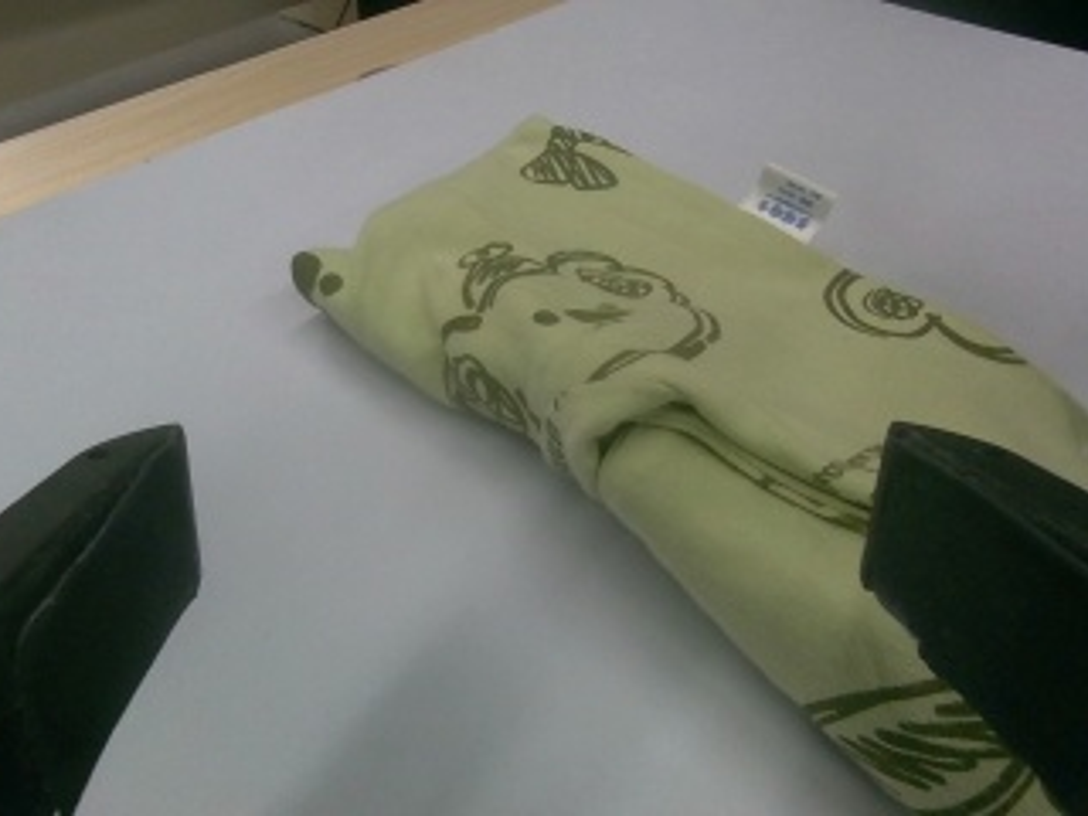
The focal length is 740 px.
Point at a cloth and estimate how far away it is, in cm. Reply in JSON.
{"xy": [579, 297], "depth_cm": 18.6}
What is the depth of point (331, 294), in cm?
20.5
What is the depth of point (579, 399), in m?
0.15
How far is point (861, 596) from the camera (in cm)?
12.5
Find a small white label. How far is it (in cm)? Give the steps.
Location: (790, 202)
Edge pixels: (761, 188), (825, 220)
Apparent span = sqrt((825 - 761)^2 + (220 - 188)^2) = 72 px
True span: about 2.3 cm
Distance = focal length * true span / apparent span = 740 * 2.3 / 72 = 23.6 cm
